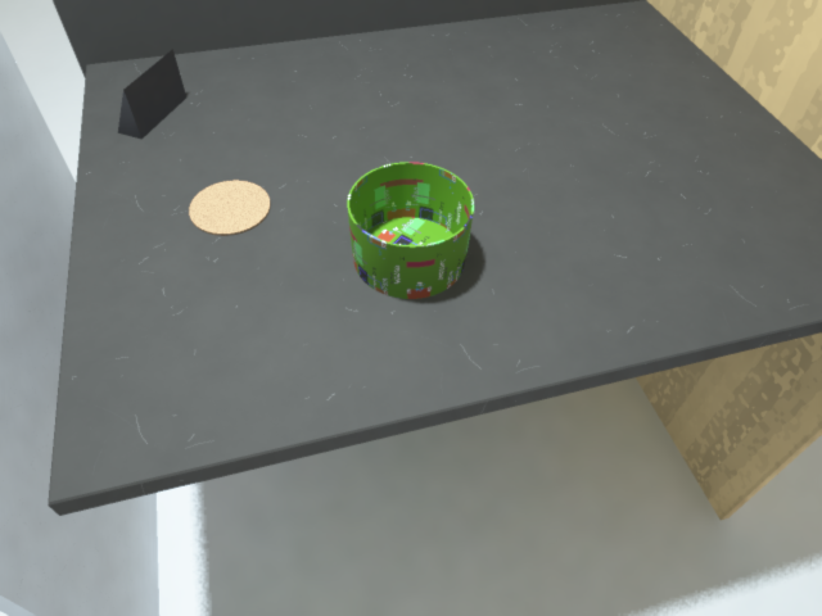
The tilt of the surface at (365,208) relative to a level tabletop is 88°.
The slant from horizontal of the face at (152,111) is 90°.
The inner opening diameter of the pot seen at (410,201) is 5.5 inches.
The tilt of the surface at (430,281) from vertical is 2°.
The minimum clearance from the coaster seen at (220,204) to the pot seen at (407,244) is 5.1 inches.
